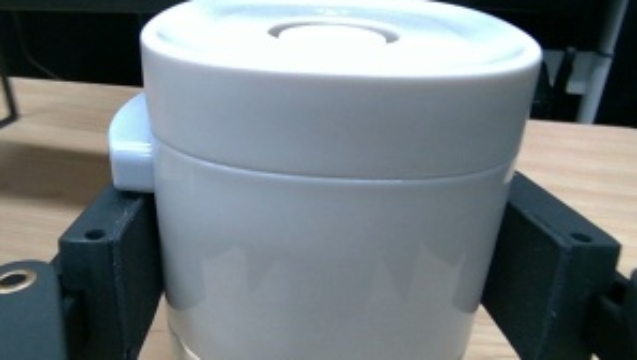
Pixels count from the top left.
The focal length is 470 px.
Q: What is the depth value of the spot at (95,112)? Reply in plain English.
A: Approximately 0.528 metres.
Q: need distance the spot at (526,316) to the spot at (547,256)
Reply in plain English.
A: 0.012 metres or so.
Q: The spot at (69,185): how much farther than the spot at (335,350)? Reply in plain English.
A: My estimate is 0.308 metres.
